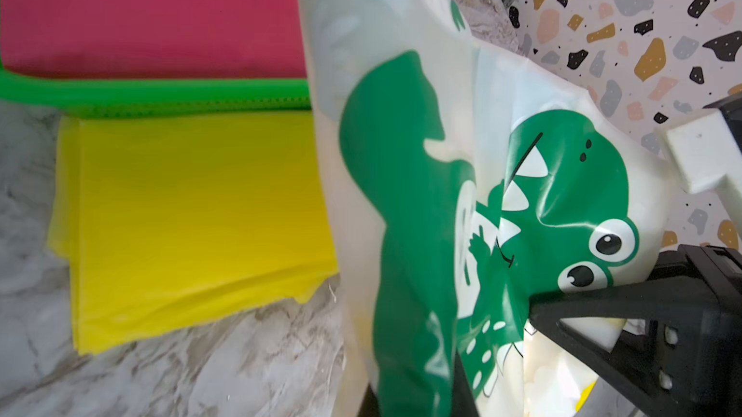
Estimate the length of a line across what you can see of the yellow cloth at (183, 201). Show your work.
True size: about 16.6 cm
Edges: (169, 118), (204, 322)
Size in the image = sqrt((204 - 169)^2 + (322 - 118)^2) = 207 px
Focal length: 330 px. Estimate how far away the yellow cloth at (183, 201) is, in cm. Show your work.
Distance = focal length * true size / size in the image = 330 * 16.6 / 207 = 26.5 cm
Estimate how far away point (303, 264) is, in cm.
30.5
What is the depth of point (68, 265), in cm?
24.0
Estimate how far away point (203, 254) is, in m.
0.271
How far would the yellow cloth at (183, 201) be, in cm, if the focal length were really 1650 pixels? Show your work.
Distance = focal length * true size / size in the image = 1650 * 16.6 / 207 = 132.3 cm
